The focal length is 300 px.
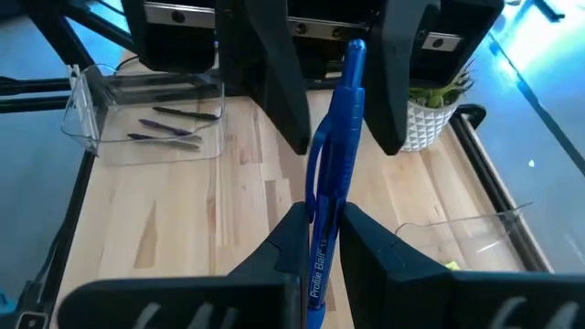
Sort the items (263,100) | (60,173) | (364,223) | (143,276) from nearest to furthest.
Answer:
(364,223) → (263,100) → (143,276) → (60,173)

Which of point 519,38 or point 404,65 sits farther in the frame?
point 519,38

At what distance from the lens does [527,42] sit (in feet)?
8.268

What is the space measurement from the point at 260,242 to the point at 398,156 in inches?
12.59

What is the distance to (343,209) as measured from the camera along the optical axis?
0.325ft

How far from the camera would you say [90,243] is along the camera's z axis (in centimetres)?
47.2

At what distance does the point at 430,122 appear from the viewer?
519 millimetres

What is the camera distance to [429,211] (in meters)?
0.533

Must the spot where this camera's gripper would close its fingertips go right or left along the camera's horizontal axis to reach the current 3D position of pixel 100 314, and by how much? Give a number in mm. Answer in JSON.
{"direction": "left", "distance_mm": 35}

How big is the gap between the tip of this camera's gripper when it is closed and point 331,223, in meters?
0.007

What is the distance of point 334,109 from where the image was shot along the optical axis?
9.3 centimetres

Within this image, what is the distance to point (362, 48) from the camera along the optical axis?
0.289 feet

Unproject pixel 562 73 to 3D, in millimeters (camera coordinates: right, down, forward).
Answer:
(2083, -730, 2319)

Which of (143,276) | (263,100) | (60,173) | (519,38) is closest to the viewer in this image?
(263,100)

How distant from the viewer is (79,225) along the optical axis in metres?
0.488

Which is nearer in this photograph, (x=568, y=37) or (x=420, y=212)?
(x=420, y=212)

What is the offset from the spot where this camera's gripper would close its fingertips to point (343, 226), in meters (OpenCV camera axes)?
(0.004, 0.000, -0.016)

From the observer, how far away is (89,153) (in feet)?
1.848

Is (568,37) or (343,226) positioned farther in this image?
(568,37)

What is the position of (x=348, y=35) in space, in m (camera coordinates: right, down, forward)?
(0.028, -0.072, 0.162)

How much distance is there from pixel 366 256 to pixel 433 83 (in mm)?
162

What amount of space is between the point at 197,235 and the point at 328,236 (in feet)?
1.422

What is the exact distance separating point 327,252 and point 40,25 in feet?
1.998

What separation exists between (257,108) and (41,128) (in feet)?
1.471

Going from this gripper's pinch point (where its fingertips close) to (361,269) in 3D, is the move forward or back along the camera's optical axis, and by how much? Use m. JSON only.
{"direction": "back", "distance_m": 0.031}

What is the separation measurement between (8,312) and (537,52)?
3.337 metres

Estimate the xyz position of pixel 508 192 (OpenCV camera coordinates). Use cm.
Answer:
(39.4, 4.9, 55.1)
